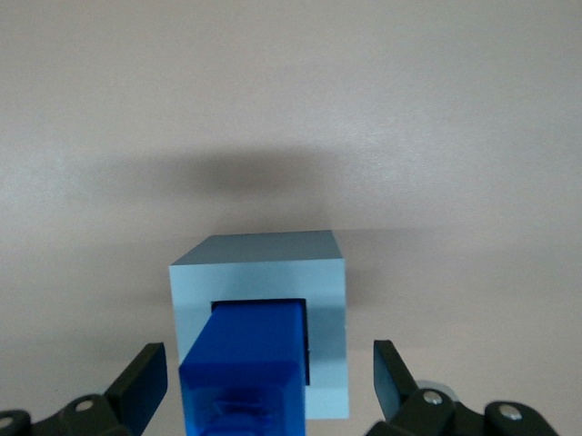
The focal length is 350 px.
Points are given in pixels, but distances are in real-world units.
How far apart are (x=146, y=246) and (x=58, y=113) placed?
4.57 inches

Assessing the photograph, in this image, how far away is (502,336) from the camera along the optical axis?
0.267 meters

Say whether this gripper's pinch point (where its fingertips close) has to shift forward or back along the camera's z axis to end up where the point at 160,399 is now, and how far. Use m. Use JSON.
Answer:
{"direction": "back", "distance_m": 0.024}

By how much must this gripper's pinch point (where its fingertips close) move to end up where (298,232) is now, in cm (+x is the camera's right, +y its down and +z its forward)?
(1.2, -4.3, 10.6)

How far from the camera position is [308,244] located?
21.8 cm

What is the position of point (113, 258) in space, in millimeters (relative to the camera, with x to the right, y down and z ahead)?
(-139, 31, 267)

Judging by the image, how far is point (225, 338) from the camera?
0.149 meters

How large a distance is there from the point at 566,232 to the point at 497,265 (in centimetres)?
5.5

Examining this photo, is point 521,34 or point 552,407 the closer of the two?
point 521,34

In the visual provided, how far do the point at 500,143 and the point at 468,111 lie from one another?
3.3cm

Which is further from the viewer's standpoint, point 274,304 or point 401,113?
point 401,113

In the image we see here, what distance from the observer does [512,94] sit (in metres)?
0.245

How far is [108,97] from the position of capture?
252mm

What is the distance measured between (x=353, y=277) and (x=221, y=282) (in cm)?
11.5

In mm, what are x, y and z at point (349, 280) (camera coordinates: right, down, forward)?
(41, 47, 265)

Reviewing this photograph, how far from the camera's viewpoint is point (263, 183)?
0.257 m

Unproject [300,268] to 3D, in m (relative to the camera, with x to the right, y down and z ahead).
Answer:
(0.003, 0.026, 0.183)

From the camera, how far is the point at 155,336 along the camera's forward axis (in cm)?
27.4

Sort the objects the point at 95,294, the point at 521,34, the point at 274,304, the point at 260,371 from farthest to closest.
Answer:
1. the point at 95,294
2. the point at 521,34
3. the point at 274,304
4. the point at 260,371

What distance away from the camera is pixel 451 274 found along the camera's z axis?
262mm

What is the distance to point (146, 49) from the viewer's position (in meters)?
0.248

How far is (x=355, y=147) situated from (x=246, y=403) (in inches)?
7.26

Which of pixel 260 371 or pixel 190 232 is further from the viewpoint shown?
pixel 190 232

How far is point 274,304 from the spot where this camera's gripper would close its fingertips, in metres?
0.030

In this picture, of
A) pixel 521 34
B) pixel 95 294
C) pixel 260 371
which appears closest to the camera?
pixel 260 371

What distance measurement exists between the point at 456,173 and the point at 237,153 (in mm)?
159

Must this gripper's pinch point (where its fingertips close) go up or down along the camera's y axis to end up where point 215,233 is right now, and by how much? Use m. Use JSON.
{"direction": "up", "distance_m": 0.042}
